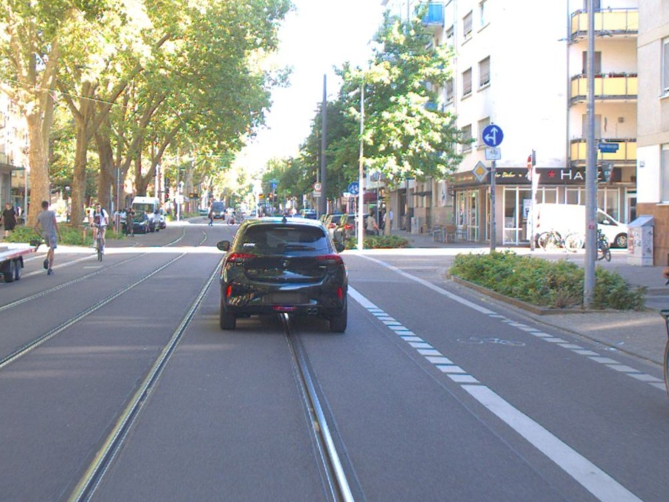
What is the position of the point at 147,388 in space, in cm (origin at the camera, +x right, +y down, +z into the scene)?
(-161, 113, 924)

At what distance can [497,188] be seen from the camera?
49269 millimetres

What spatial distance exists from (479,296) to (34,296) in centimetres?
906

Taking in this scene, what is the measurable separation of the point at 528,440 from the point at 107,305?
36.3 feet

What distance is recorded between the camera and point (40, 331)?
1369 cm

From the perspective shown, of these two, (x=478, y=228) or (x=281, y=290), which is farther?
(x=478, y=228)

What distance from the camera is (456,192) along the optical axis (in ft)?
191

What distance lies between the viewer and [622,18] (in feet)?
157

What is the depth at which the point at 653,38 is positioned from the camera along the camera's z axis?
30.2 meters

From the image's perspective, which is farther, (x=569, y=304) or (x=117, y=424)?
(x=569, y=304)

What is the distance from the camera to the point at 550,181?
49.5 metres

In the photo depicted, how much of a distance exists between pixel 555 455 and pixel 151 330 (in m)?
7.48

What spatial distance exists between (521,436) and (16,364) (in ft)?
17.4

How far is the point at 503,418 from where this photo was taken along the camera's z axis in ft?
28.1

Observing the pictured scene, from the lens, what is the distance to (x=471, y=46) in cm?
5473

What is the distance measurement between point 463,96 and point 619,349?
4424 centimetres

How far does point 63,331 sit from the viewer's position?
1393cm

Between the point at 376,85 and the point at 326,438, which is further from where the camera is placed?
the point at 376,85

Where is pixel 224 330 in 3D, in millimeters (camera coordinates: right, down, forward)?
(-1404, 976, 13736)

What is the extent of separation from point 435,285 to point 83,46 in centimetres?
2742

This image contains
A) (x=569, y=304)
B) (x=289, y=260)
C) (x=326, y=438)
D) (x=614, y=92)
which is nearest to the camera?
(x=326, y=438)

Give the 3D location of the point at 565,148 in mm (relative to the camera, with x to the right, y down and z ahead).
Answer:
(10502, -4468, 49432)

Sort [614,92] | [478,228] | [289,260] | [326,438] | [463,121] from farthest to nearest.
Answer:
[463,121]
[478,228]
[614,92]
[289,260]
[326,438]
